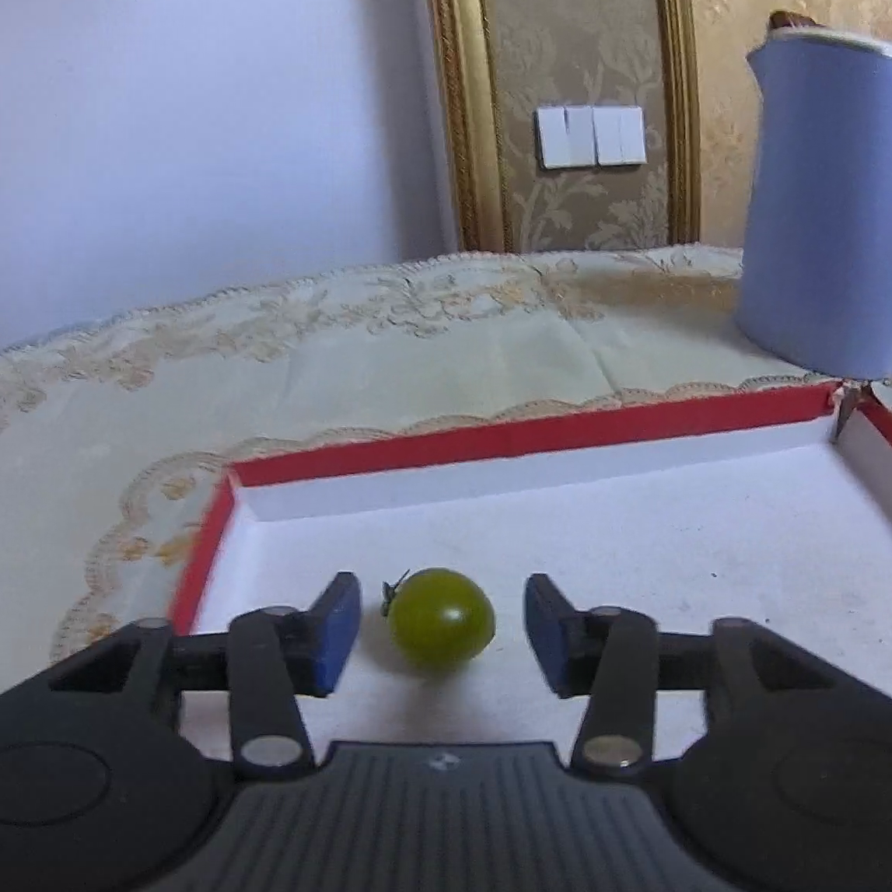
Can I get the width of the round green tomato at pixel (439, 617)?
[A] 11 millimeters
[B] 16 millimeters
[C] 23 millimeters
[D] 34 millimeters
[D]
